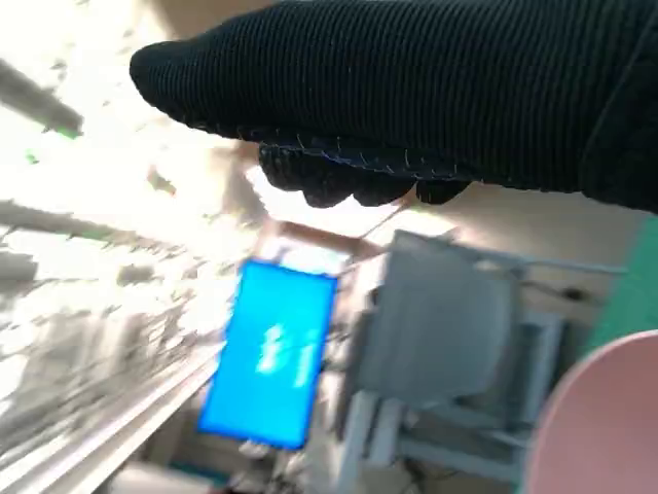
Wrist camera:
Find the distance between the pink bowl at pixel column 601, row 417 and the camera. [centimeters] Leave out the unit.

22.7

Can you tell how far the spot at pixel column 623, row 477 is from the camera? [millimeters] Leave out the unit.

222

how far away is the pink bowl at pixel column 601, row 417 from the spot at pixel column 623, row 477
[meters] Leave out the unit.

0.031

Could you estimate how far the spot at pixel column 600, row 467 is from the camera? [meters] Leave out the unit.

0.227

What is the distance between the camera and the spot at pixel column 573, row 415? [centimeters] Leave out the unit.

23.3

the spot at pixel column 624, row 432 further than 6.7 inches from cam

Yes

